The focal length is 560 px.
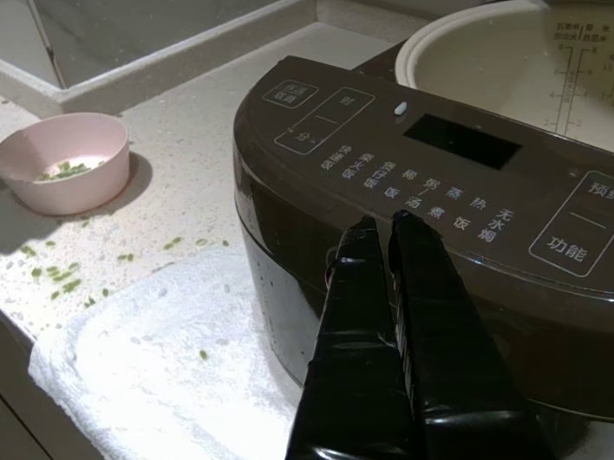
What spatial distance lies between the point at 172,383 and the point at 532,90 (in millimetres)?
332

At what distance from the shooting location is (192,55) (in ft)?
2.314

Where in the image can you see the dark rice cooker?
[529,290]

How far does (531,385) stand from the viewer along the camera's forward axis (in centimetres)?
16.2

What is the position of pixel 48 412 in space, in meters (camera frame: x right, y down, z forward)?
(-0.362, 0.258, 0.791)

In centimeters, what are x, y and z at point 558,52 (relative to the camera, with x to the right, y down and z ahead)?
(18.3, -12.9, 39.9)

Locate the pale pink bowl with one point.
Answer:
(60, 165)

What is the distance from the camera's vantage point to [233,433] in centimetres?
32.9

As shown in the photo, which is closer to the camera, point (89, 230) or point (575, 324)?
point (575, 324)

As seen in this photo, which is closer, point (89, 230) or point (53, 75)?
point (89, 230)

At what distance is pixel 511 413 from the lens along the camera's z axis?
7.7cm

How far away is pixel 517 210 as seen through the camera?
0.176 meters

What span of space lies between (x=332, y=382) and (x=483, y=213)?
0.356 feet

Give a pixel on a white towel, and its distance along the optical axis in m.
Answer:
(164, 360), 0.376 m

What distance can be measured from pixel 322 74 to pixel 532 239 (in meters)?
0.128

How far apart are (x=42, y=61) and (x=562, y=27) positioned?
1.666 ft

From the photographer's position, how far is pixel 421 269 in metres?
0.114

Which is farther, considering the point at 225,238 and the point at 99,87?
the point at 99,87

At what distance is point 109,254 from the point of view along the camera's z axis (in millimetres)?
473

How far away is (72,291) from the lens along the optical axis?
0.445 metres
